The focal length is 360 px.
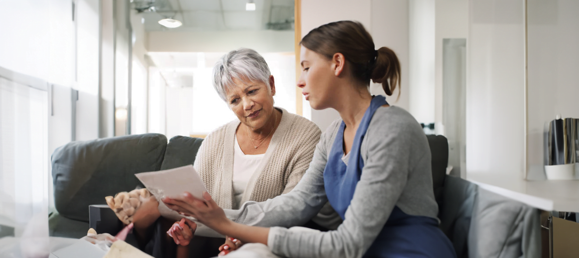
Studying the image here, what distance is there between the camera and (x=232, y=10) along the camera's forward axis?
75.7 inches

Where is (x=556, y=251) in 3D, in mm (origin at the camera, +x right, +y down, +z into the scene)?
(872, 401, 1190)

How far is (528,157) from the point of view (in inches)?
50.8

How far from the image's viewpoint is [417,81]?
4.59ft

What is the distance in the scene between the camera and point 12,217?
133 cm

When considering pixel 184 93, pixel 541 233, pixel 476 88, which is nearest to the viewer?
pixel 541 233

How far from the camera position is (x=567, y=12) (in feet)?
4.53

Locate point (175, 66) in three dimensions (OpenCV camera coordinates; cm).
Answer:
(-59, -32, 189)

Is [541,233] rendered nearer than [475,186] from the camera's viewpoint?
Yes

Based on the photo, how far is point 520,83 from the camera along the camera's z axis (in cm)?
128

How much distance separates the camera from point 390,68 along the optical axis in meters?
0.93

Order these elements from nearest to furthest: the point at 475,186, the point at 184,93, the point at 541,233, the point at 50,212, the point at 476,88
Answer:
1. the point at 541,233
2. the point at 475,186
3. the point at 476,88
4. the point at 50,212
5. the point at 184,93

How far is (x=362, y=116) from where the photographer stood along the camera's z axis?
0.94 metres

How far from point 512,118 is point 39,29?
1861mm

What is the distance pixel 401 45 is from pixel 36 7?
4.87 ft

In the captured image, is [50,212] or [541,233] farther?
[50,212]

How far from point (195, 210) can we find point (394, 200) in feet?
1.59

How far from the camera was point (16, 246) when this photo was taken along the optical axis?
1330 mm

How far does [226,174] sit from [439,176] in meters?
0.77

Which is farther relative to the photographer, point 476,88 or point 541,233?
point 476,88

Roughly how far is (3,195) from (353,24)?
1.35 m

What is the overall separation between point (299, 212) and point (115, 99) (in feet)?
4.58

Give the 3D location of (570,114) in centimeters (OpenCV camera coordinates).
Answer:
(105, -6, 136)
